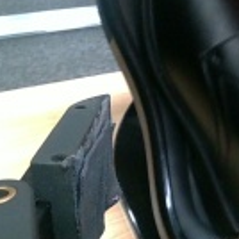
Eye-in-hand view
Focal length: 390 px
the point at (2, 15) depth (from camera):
1343 mm.
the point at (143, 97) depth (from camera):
289 mm.
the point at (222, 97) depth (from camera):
246 mm.
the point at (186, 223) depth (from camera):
289 mm.
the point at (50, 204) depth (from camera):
77 mm.
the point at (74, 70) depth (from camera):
1284 mm.
